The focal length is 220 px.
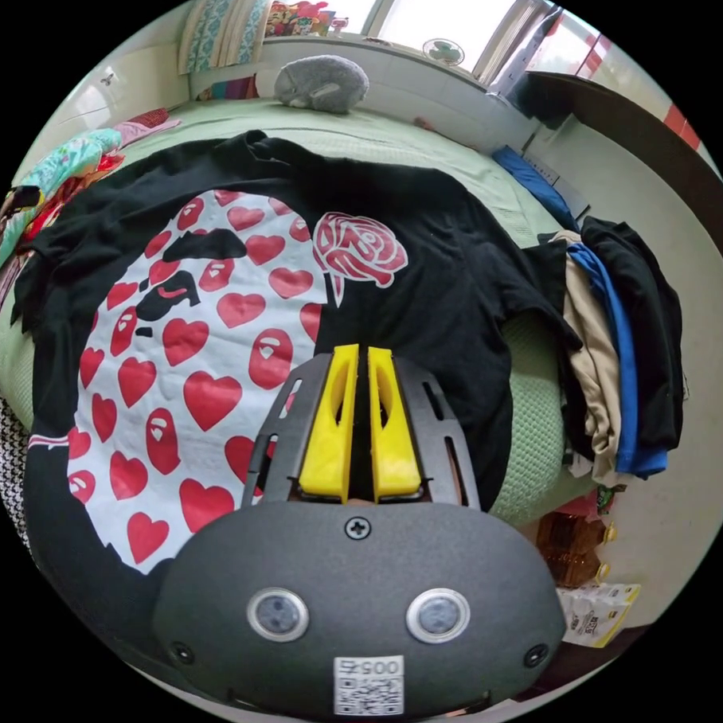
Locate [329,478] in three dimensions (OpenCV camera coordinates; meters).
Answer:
(-0.010, 0.035, 0.062)

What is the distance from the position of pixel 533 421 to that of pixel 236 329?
25.2 cm

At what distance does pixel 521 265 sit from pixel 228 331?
33.6 cm

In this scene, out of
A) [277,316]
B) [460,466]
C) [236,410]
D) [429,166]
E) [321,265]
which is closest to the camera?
[460,466]

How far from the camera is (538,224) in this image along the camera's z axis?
0.416 meters

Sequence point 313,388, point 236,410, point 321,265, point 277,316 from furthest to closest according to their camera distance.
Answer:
point 321,265, point 277,316, point 236,410, point 313,388

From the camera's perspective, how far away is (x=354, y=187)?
0.715 ft

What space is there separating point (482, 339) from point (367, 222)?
161 millimetres

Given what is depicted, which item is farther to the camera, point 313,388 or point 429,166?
point 429,166

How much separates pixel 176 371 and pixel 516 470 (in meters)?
0.263

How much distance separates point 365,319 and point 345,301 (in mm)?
22

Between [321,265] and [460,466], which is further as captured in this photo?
[321,265]

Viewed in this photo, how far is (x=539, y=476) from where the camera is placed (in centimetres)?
15.2

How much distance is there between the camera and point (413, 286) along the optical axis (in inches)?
7.22

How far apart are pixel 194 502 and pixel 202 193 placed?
0.287 metres

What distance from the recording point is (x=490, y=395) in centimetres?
15.1

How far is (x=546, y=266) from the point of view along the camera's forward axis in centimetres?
22.6

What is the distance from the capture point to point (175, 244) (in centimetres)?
15.5

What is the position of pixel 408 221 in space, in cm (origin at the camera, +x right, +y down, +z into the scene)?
(5.3, -15.6, 21.9)

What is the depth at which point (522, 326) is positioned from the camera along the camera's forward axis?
189mm

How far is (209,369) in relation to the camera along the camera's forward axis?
12.3 centimetres

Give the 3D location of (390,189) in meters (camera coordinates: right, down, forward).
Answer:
(0.035, -0.207, 0.222)

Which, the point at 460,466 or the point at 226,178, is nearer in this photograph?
the point at 460,466
